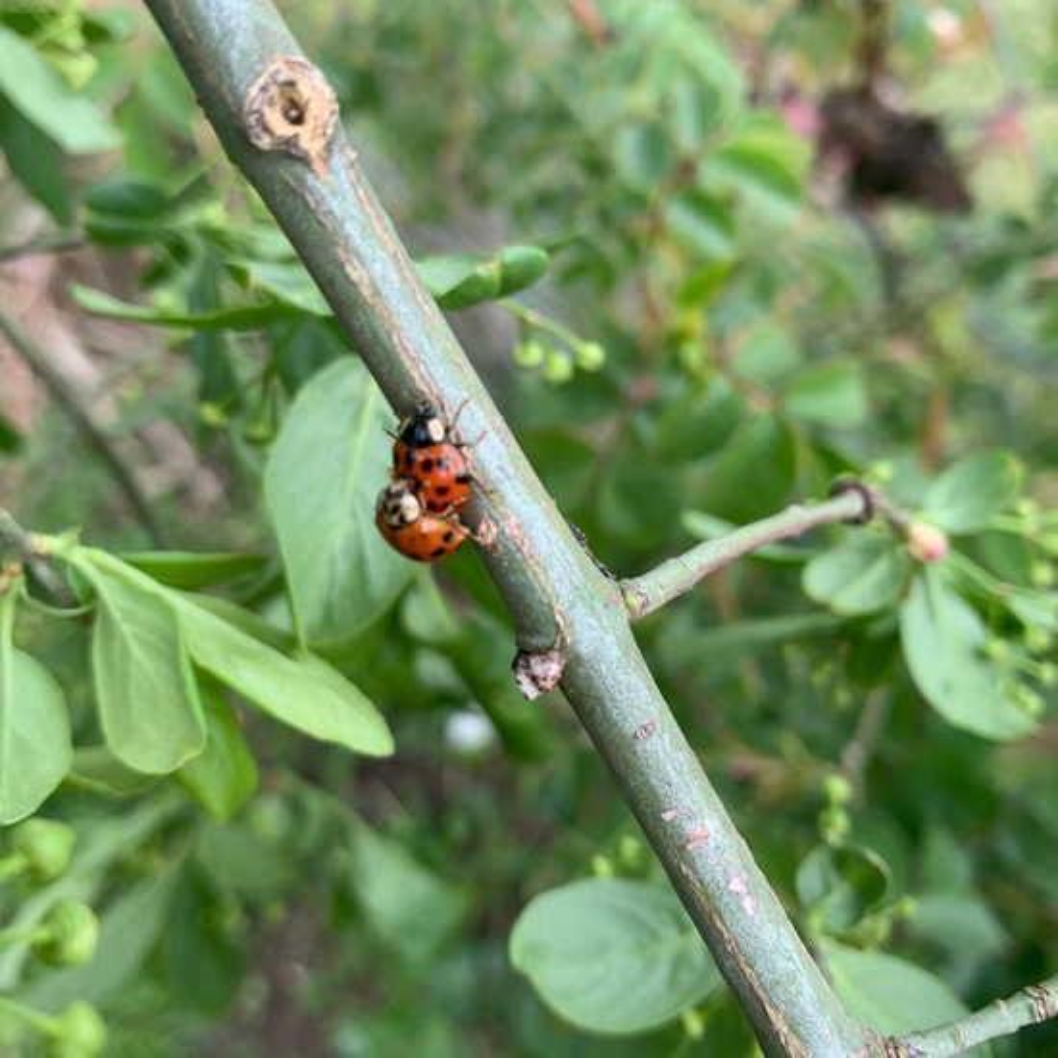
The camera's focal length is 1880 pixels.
**Question:** The branch node at <293, 112>: less than 5 cm from camera? Yes or no?
**Answer:** No

**Question:** From the camera's viewpoint, is the ladybug at <431, 462> closer in than the spot at pixel <858, 551>? Yes or no?
**Answer:** Yes

**Question:** Estimate the distance from the camera to the green leaf at <335, 504>. Report lengths in centimetres. Roughly is fine.
**Answer:** 14 cm

**Question:** Which is closer to where the photo was taken from, the spot at pixel <4, 127> or the small twig at <735, 549>?
**Answer:** The small twig at <735, 549>

**Question:** Depth reading at the mating ladybug pair at <426, 489>, in centimetres? Roughly is fine.
**Answer:** 13 cm

